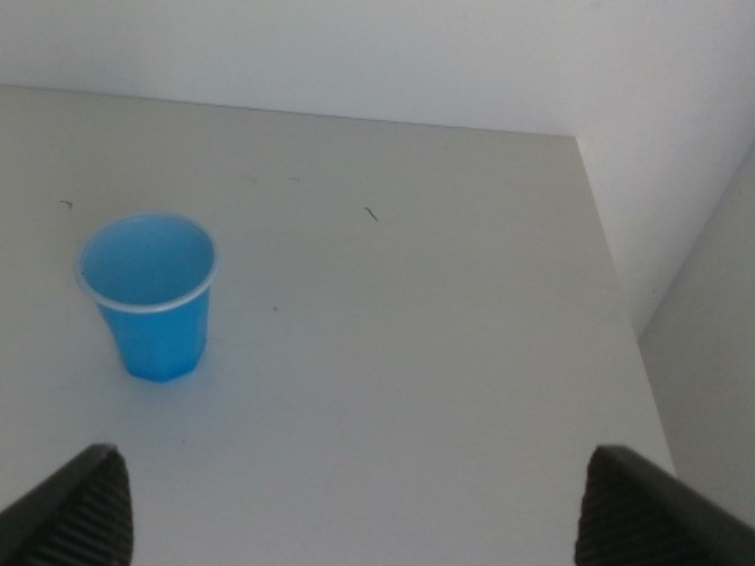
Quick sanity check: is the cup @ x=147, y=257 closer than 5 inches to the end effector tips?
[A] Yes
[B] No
B
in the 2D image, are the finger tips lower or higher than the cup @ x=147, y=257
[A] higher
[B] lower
B
